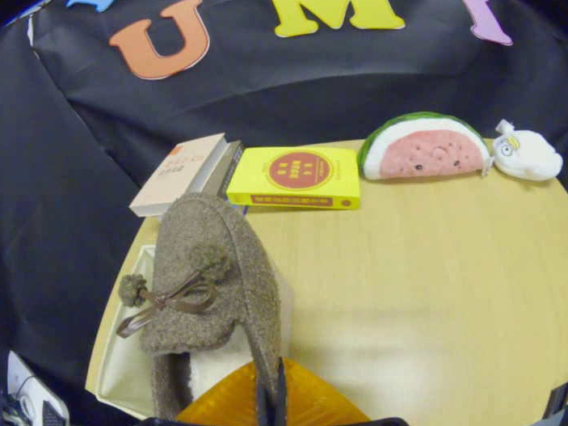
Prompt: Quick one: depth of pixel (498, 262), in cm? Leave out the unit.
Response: 33.4

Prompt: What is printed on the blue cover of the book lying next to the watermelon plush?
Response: The cover of that book is yellow, not blue, and it has a red round emblem with lettering.

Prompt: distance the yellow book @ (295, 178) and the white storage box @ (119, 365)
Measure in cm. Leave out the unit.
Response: 49.5

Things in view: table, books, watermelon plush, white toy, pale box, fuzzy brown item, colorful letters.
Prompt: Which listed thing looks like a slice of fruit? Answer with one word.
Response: Watermelon

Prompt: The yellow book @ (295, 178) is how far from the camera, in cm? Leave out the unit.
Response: 53.5

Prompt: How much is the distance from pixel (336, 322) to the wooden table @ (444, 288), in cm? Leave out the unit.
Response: 18.4

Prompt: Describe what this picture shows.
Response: A fuzzy brown item with a bow and pom-poms is held over a pale box on a light wooden table, with books, a watermelon plush and a small white toy along the back edge in front of a black backdrop with colorful letters.

